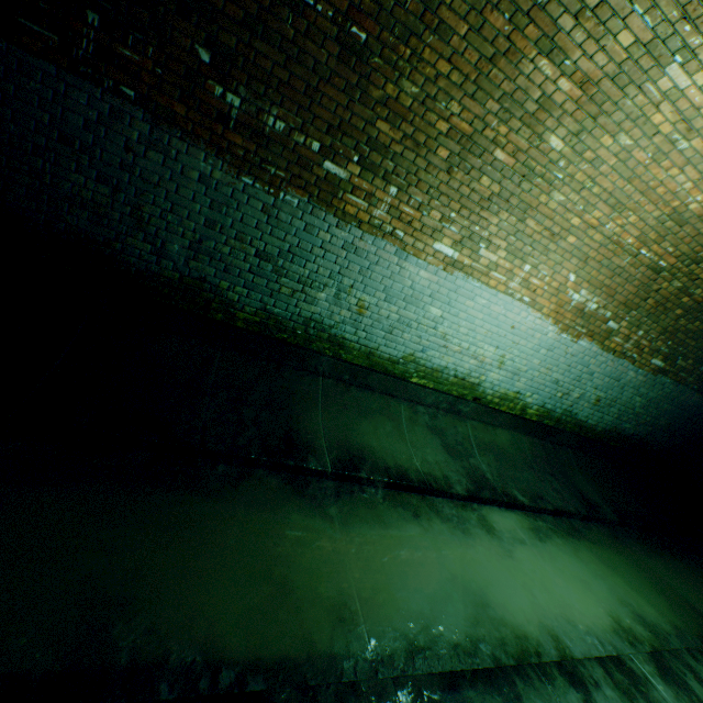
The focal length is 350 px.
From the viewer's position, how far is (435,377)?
5199 millimetres

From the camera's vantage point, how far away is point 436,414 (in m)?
5.16

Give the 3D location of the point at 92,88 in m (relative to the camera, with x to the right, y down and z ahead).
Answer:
(-2.13, -2.17, 2.90)

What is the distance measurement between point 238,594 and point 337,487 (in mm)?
1420

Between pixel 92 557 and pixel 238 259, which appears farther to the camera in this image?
pixel 238 259

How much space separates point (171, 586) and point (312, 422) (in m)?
2.08

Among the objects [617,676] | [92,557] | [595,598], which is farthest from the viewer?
[595,598]

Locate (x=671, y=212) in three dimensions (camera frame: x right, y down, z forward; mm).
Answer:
(3928, -1705, 4312)

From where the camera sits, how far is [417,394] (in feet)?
16.8

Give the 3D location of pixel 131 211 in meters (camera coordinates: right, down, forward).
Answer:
(-2.10, -1.34, 3.35)

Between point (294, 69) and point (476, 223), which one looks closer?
point (294, 69)

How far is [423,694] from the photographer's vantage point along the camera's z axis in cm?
202

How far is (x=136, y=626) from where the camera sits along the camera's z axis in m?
1.83

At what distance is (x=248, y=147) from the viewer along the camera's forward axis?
3348 mm

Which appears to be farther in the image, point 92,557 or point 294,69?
point 294,69

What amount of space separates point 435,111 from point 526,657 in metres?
4.78

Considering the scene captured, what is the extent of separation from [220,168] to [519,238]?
357 cm

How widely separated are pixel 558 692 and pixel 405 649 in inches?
43.6

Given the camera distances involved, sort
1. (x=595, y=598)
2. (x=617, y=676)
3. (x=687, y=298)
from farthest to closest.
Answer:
(x=687, y=298) > (x=595, y=598) > (x=617, y=676)

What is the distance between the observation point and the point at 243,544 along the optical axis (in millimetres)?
2504

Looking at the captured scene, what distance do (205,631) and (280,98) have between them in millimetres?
4063

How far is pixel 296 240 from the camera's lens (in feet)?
12.6

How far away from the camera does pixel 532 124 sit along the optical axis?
139 inches
